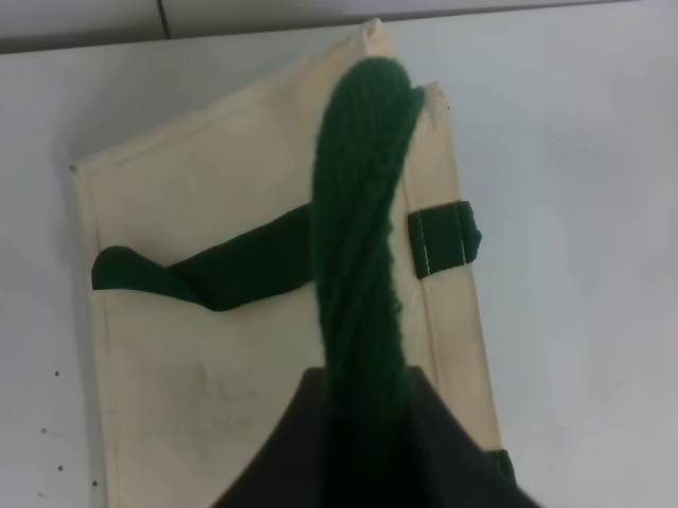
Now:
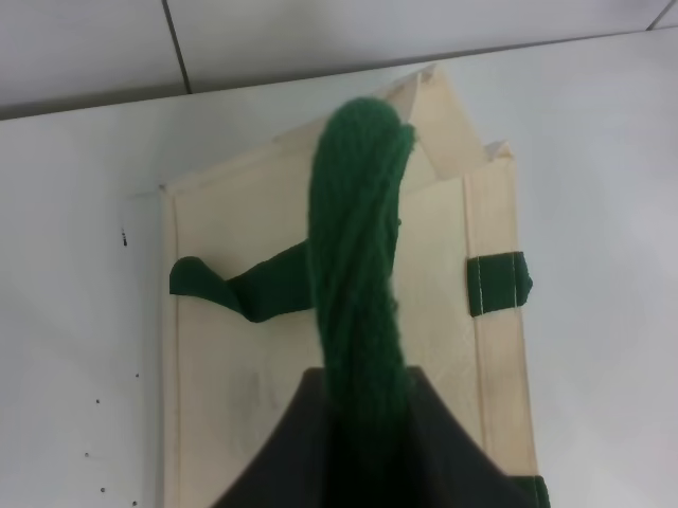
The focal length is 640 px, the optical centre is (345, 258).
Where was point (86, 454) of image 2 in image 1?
[40, 423]
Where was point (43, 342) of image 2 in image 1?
out of view
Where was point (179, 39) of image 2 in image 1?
out of view
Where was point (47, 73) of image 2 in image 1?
out of view
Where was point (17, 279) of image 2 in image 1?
out of view
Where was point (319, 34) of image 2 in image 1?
out of view
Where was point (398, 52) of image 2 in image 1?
out of view
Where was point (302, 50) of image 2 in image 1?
out of view
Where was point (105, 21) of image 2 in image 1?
out of view
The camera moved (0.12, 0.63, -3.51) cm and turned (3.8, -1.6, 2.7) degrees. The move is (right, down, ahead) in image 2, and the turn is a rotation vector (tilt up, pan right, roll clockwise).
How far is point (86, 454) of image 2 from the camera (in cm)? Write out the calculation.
Match in image 1: (40, 423)
Lens distortion: small
Without the rotation = (40, 423) rotated by (-3.8, 1.6, -2.7) degrees = (65, 481)
Parallax in y = 481 − 454 = 27 px
Pixels from centre = 481 − 258 = 223 px
Depth = (focal length × move down − pixels from centre × move ahead) / parallax = (640 × 0.63 − 223 × (-3.51)) / 27 = (403.2 − (-782.73)) / 27 = 1185.93 / 27 = 43.9 cm
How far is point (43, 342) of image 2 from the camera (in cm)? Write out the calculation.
Match in image 1: out of view, so can't triangulate
Depth by eye ≈ 45.1 cm
